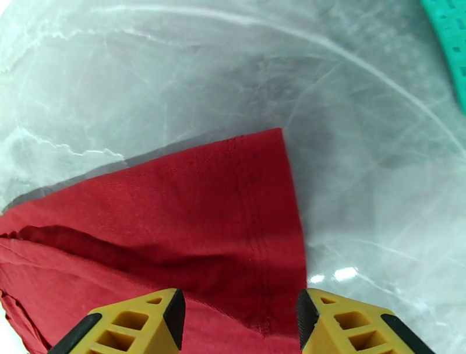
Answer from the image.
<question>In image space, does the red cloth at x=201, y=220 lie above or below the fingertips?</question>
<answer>Above</answer>
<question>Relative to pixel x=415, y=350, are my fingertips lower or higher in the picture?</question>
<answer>Higher</answer>
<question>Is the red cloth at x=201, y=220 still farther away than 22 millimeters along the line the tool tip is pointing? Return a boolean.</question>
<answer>True</answer>
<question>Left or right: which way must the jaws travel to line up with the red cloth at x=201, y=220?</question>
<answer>Left</answer>
